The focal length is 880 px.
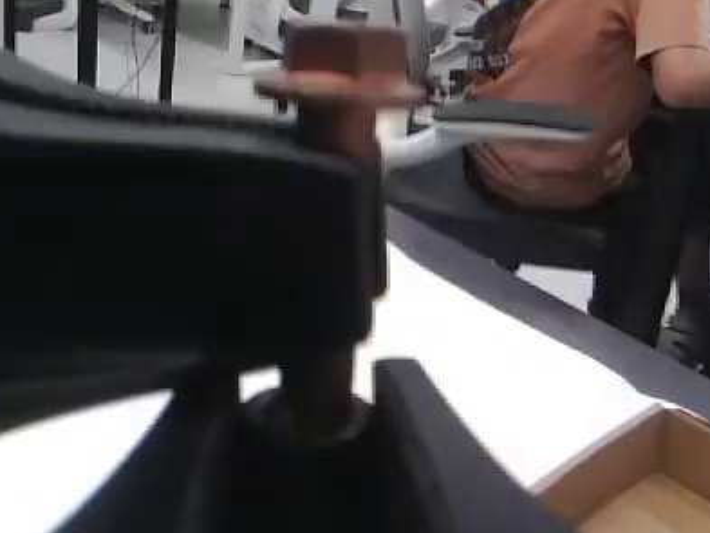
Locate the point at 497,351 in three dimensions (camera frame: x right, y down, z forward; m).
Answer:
(0.097, 0.057, 0.625)

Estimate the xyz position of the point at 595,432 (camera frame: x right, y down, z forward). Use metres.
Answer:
(0.144, 0.099, 0.560)

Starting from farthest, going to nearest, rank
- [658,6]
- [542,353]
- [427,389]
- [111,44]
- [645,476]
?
[111,44]
[658,6]
[542,353]
[645,476]
[427,389]

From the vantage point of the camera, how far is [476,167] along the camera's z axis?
1.602m

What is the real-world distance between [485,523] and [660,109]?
4.700 feet

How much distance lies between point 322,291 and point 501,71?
4.723 ft

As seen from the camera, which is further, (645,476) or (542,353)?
(542,353)

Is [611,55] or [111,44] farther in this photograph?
[111,44]

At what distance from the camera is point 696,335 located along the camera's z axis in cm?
173.3

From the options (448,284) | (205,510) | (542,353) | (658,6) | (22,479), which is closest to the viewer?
(205,510)

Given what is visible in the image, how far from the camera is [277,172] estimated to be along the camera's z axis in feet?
0.312

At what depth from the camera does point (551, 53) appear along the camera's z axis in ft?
4.584

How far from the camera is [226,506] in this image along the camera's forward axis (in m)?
0.101

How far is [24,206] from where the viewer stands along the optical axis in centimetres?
9.7

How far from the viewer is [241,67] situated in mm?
3526

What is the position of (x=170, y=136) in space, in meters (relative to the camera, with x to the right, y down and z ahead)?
(-0.021, -0.014, 0.097)

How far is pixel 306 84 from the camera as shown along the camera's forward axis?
98 millimetres

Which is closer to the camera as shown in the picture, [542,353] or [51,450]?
[51,450]

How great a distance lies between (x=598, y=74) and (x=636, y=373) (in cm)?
85.3

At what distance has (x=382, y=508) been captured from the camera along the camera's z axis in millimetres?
107
